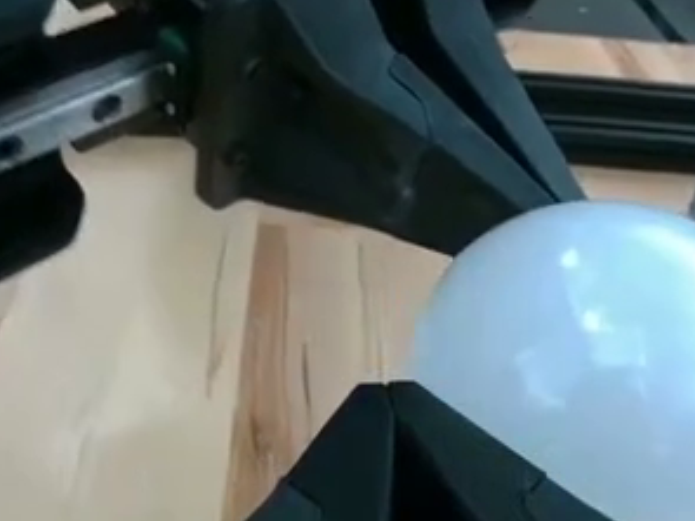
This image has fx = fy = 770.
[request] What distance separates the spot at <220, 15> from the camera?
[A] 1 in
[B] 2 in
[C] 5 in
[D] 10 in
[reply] [C]
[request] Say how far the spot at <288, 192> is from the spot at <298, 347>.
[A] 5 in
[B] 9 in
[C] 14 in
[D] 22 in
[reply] [A]
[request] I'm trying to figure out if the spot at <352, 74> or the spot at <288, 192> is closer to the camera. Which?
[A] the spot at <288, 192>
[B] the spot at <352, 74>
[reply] [B]
